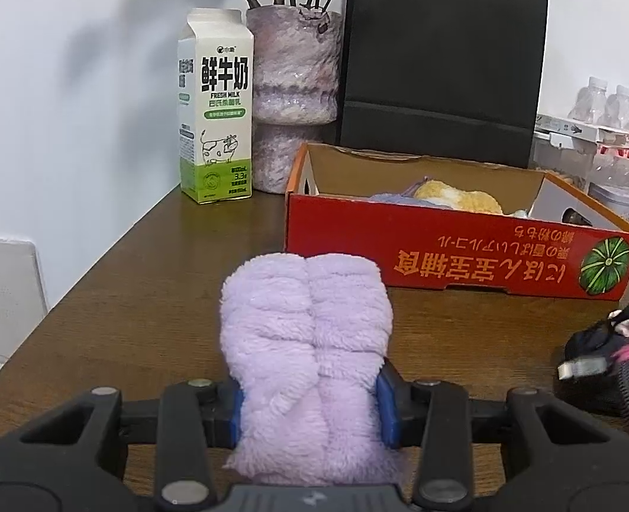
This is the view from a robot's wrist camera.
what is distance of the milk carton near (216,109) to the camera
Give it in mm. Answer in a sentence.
The milk carton near (216,109) has a depth from the camera of 476 mm.

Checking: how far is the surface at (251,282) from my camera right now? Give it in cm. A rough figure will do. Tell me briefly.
The depth of the surface at (251,282) is 14 cm.

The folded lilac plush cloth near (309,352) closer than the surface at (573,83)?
yes

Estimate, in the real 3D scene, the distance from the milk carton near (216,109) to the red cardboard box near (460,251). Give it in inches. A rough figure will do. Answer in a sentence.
As the crow flies, the milk carton near (216,109) to the red cardboard box near (460,251) is 12 in.

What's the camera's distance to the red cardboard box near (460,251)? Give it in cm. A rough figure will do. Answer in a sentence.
The distance from the camera to the red cardboard box near (460,251) is 34 cm.

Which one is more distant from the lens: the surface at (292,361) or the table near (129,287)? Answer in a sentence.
Seen from the camera, of the surface at (292,361) and the table near (129,287) the further one is the table near (129,287).

